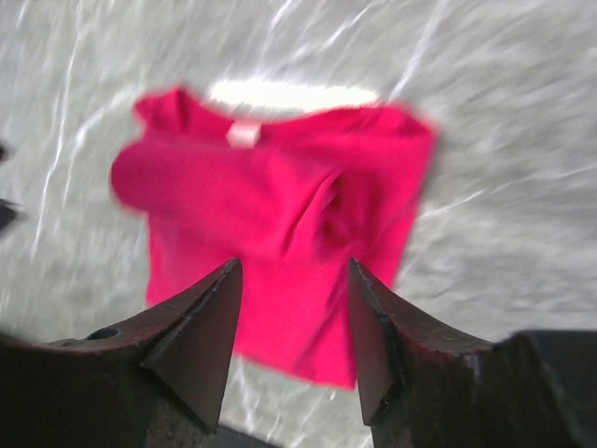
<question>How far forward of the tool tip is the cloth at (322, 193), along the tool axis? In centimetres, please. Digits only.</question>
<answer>6.3</answer>
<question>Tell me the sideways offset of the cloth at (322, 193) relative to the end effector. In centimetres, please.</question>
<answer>1.4 right</answer>
